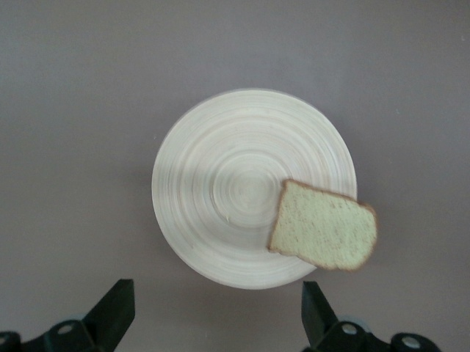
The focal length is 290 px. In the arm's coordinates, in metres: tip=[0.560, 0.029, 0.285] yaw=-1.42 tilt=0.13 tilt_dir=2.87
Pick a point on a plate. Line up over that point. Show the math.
Plate: pixel (221, 184)
Going straight down, the gripper lands at: (240, 181)
Error right in the picture ~ -0.029 m
Error up in the picture ~ -0.004 m
Picture right, in the arm's axes = (cos(yaw), sin(yaw)) = (cos(-1.42), sin(-1.42)) = (0.150, -0.989)
Picture up, in the arm's axes = (-sin(yaw), cos(yaw)) = (0.989, 0.150)
Move = error right * picture right + error up * picture up = -0.029 * (0.150, -0.989) + (-0.004) * (0.989, 0.150) = (-0.008, 0.028) m
Goal = tip + move = (0.560, 0.029) + (-0.008, 0.028) = (0.552, 0.057) m
Length of the move = sqrt((-0.008)**2 + 0.028**2) = 0.029 m
Lined up to begin with (within 0.02 m)? 0.029 >= 0.02, so no
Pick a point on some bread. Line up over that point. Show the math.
Bread: pixel (323, 235)
Going straight down, the gripper lands at: (240, 181)
Error right in the picture ~ 0.121 m
Error up in the picture ~ -0.070 m
Picture right, in the arm's axes = (cos(yaw), sin(yaw)) = (cos(-1.42), sin(-1.42)) = (0.150, -0.989)
Picture up, in the arm's axes = (-sin(yaw), cos(yaw)) = (0.989, 0.150)
Move = error right * picture right + error up * picture up = 0.121 * (0.150, -0.989) + (-0.070) * (0.989, 0.150) = (-0.051, -0.130) m
Goal = tip + move = (0.560, 0.029) + (-0.051, -0.130) = (0.509, -0.101) m
Length of the move = sqrt((-0.051)**2 + (-0.130)**2) = 0.140 m
Lined up to begin with (within 0.02 m)? 0.140 >= 0.02, so no
